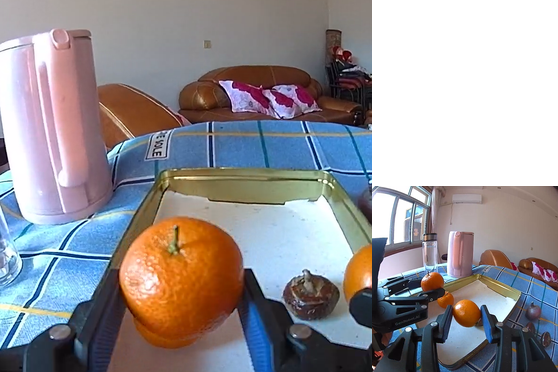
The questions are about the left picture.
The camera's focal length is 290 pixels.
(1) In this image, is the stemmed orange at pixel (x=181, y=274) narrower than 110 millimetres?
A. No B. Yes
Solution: B
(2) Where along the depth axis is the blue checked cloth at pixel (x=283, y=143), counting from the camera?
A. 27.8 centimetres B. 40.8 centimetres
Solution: B
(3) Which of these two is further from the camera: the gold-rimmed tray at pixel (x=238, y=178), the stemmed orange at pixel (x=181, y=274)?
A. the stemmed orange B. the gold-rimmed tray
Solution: B
